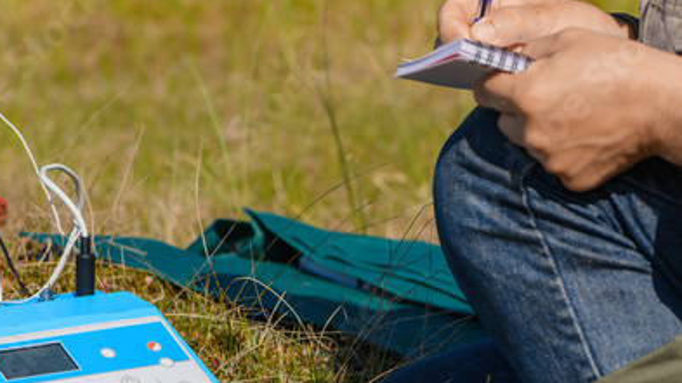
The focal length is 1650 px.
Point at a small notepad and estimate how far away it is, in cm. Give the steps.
Location: (462, 64)
Endpoints: (396, 71), (528, 58)
Apparent span = √((528 − 396)² + (71 − 58)²) = 133 px
Real span ≈ 9.8 cm
Depth = focal length × real span / apparent span = 1650 × 9.8 / 133 = 121.6 cm
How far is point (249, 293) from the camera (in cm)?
172.3
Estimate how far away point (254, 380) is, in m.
1.55
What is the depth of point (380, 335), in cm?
165.9
